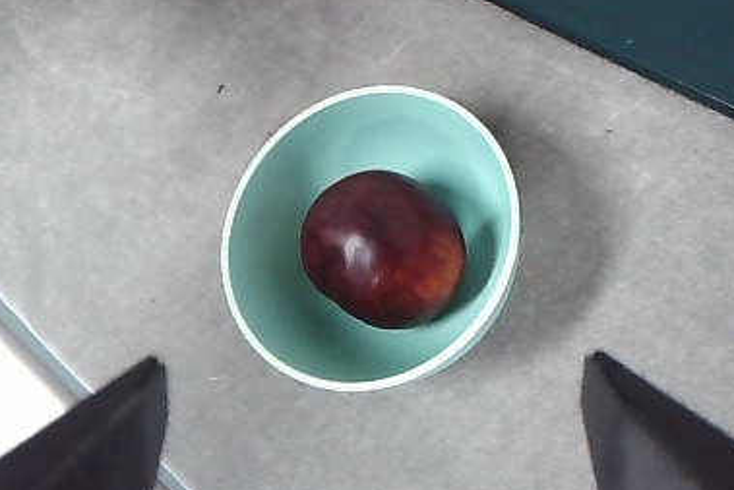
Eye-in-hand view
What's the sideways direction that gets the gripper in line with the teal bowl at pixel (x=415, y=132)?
right
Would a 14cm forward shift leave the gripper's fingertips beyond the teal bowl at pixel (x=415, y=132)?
no
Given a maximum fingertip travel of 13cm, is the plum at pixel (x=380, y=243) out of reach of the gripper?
yes
